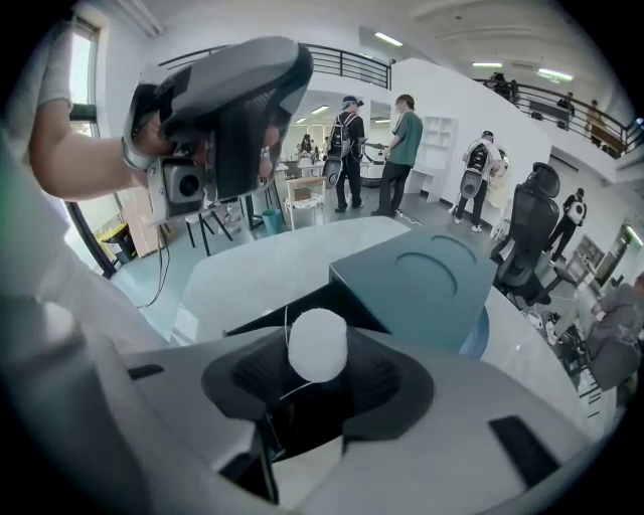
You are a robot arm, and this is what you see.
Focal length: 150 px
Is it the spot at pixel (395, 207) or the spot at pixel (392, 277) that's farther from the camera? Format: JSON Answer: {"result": "spot at pixel (395, 207)"}
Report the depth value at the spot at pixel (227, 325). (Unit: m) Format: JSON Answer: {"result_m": 0.219}
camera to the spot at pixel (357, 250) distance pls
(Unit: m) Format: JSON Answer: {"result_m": 0.367}
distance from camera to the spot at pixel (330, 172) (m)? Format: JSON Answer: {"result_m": 1.889}
